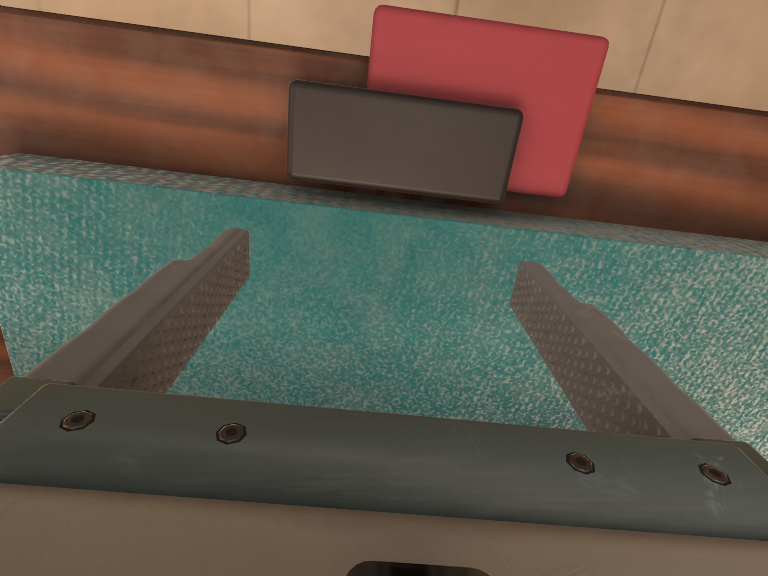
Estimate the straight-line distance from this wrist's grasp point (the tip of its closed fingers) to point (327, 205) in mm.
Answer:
219

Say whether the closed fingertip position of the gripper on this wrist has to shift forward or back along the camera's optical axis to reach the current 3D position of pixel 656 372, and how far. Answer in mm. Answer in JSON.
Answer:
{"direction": "back", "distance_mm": 83}

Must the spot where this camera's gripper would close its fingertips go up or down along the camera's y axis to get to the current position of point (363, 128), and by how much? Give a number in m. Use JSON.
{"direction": "up", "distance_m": 0.139}

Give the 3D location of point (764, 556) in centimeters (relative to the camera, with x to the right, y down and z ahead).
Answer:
(5.3, 3.7, 6.0)

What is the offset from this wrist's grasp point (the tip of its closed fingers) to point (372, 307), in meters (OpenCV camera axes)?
(-0.012, 0.030, 0.243)

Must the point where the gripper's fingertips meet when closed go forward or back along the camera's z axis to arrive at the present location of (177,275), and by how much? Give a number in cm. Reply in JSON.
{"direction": "back", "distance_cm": 6.4}

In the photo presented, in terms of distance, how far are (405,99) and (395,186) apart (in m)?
0.079

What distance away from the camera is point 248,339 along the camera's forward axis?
0.465m

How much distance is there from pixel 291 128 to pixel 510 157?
0.209m

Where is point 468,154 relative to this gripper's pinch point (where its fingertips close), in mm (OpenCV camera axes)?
(81, -118, 203)

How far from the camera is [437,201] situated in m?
0.481

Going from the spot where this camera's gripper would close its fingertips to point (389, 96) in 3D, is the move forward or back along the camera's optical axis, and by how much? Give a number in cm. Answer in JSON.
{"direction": "forward", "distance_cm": 18.2}

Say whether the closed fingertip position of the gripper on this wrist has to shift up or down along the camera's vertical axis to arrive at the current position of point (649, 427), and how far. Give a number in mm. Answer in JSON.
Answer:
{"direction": "down", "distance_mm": 44}

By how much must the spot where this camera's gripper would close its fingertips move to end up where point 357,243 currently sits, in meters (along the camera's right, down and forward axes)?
(-0.026, -0.034, 0.214)

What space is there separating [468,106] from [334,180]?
0.467ft

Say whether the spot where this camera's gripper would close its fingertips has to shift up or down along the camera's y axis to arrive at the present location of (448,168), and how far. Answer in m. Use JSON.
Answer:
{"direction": "up", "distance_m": 0.106}

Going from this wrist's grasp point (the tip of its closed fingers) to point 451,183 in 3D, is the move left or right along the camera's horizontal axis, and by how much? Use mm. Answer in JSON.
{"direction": "right", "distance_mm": 66}

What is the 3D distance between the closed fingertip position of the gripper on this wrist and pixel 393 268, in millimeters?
225

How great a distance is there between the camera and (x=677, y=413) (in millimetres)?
107

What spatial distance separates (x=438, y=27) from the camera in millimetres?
387
